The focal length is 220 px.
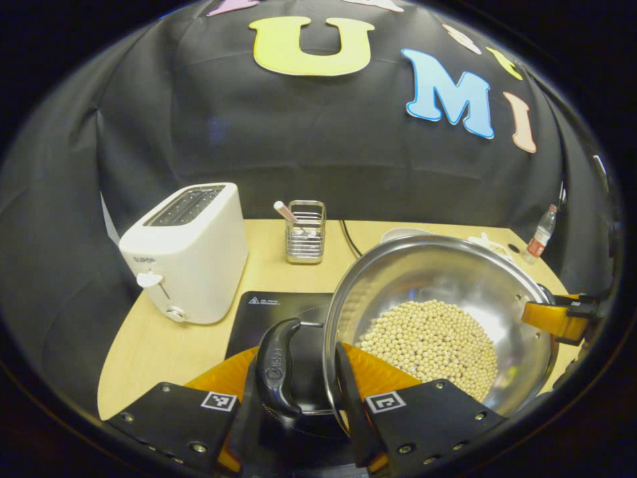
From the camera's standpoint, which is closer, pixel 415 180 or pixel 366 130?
pixel 366 130

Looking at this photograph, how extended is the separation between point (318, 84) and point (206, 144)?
1.109 ft

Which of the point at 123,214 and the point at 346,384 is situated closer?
the point at 346,384

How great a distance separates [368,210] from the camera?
2.106ft

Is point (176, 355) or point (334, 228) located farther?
point (334, 228)

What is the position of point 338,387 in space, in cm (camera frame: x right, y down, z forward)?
(1.2, 8.9, 8.7)

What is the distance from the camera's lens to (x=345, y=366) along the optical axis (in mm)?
98

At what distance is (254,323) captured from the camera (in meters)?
0.237

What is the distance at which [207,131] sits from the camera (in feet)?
1.406

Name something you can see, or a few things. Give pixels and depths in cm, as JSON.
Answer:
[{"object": "pot", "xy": [438, 319], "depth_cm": 21.0}, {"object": "toaster", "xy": [184, 256], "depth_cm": 19.5}, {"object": "black side handle", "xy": [277, 369], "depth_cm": 9.4}, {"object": "induction cooktop", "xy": [271, 311], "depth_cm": 25.5}]

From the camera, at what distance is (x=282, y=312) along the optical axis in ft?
0.837

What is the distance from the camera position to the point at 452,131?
486 mm

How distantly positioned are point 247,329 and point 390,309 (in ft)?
0.567

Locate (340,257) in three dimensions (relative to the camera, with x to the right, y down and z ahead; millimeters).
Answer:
(49, 45, 460)

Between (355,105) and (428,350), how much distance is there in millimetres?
587

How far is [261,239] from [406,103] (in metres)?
0.579

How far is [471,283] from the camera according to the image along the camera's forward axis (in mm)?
227

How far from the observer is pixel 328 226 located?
586 mm
